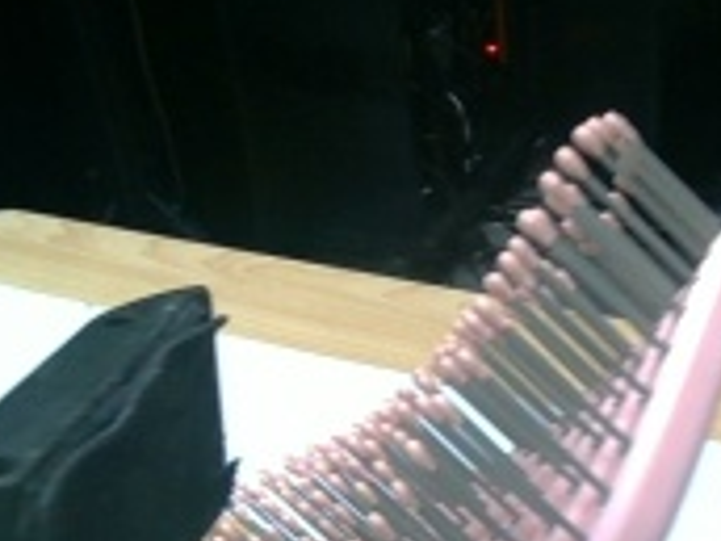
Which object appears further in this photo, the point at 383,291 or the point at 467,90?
the point at 467,90

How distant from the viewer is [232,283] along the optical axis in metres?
0.52

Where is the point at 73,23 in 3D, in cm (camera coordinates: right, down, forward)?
(-39.6, -34.9, 135.8)

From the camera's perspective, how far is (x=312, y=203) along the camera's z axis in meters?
1.52

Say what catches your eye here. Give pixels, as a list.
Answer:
- brush (534, 446)

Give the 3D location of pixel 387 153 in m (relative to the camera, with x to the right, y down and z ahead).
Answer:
(0.053, -0.200, 1.573)

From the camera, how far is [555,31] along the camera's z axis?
181.3 cm

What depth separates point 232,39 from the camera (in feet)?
4.42

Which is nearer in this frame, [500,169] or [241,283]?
[241,283]

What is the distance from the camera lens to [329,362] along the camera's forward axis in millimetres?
411

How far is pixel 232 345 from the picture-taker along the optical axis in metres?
0.43

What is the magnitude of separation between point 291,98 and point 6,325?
1004 millimetres

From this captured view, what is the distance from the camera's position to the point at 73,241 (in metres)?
0.60

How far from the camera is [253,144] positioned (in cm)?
142.3

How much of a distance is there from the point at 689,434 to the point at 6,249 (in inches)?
22.27

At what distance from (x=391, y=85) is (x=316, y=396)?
3.950 feet

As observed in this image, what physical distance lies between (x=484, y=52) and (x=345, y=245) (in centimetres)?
63.1

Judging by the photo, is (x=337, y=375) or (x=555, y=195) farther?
(x=337, y=375)
